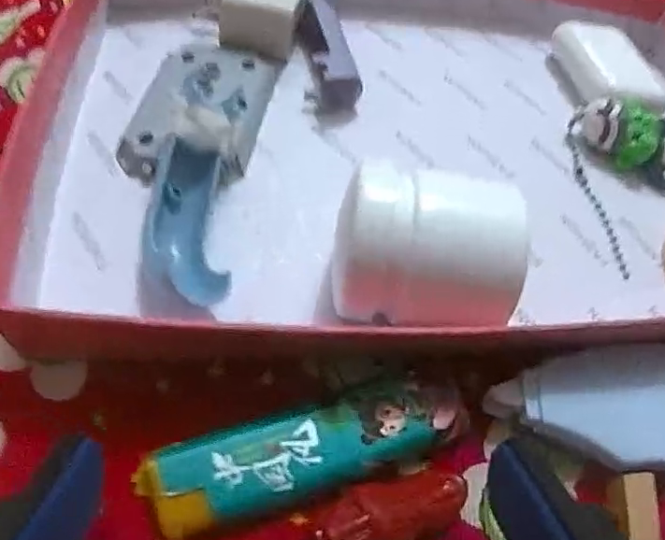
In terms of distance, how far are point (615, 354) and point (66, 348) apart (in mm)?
149

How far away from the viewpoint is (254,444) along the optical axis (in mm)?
129

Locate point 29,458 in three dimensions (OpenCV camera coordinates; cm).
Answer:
(-7.8, 4.9, 12.8)

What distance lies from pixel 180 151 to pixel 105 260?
0.039 m

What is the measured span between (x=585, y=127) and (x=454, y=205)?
0.356 ft

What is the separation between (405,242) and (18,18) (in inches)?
8.49

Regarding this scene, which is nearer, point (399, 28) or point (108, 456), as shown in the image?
point (108, 456)

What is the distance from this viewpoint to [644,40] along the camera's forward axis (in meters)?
0.252

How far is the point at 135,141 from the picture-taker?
17.5cm

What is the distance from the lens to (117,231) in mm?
164

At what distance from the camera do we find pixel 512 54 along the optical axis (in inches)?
9.29

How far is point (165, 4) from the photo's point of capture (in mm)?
222

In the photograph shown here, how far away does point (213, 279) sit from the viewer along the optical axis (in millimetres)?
143

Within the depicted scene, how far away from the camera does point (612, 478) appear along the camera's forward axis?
141mm

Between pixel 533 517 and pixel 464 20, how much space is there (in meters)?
0.222

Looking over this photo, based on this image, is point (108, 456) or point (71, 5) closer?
point (108, 456)

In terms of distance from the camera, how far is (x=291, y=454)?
129 mm

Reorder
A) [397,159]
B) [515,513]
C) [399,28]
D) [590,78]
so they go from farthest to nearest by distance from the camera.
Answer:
1. [399,28]
2. [590,78]
3. [397,159]
4. [515,513]

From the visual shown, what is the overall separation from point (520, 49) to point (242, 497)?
22.1 centimetres

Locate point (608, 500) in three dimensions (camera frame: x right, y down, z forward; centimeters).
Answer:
(7.8, 6.3, 13.7)

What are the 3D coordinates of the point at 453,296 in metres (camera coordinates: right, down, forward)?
(0.028, 0.006, 0.132)

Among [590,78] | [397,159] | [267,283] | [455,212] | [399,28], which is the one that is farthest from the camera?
[399,28]

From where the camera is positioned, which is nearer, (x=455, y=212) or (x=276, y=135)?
(x=455, y=212)
